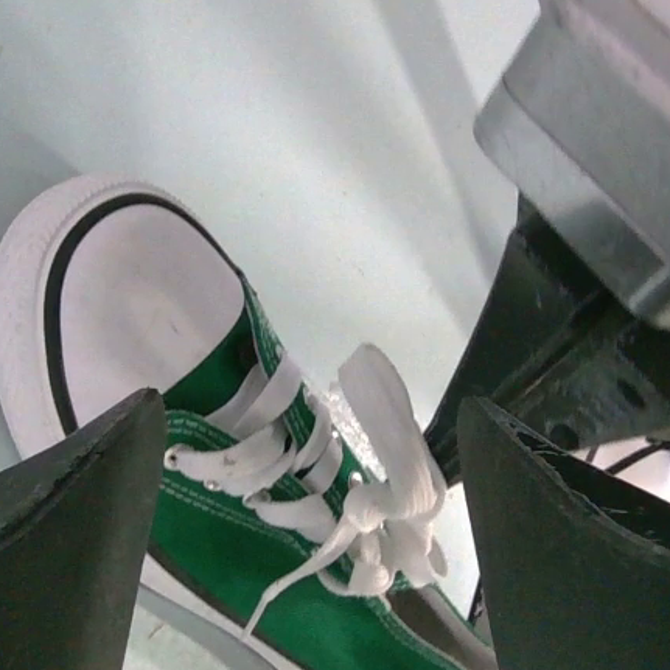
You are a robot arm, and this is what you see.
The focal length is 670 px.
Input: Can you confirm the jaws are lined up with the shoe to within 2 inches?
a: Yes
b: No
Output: b
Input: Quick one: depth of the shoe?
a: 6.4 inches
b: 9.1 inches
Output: b
